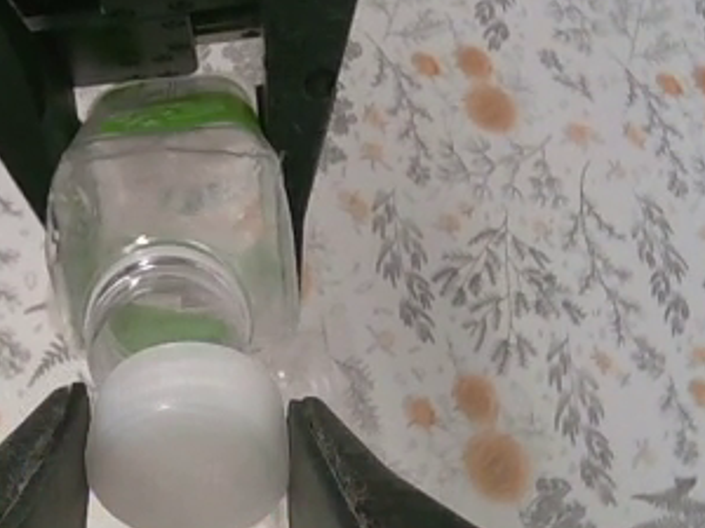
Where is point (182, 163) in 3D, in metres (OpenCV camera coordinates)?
(-0.037, -0.022, 0.199)

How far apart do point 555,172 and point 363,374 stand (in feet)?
0.734

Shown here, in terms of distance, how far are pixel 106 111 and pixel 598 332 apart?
1.529ft

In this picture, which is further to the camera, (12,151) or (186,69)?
(186,69)

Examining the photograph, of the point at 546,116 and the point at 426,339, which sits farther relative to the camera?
the point at 546,116

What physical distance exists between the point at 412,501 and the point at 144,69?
19.5 cm

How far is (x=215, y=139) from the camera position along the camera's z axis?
20.6 centimetres

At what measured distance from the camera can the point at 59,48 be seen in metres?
0.239

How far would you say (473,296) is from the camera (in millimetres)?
606

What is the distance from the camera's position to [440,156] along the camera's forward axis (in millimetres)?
650

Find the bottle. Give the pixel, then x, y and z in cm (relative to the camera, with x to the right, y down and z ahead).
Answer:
(175, 221), at (-3.7, -0.9, 19.2)

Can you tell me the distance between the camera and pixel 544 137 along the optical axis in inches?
27.17

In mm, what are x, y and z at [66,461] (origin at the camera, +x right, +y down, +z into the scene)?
(-37, 26, 116)

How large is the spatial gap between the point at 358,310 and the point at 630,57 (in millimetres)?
338

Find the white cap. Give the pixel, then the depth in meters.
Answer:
(189, 470), 0.140 meters

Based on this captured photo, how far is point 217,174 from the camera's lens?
7.85 inches

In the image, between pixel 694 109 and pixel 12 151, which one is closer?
pixel 12 151

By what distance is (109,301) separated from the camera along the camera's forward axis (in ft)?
0.573

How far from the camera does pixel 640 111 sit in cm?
73.6
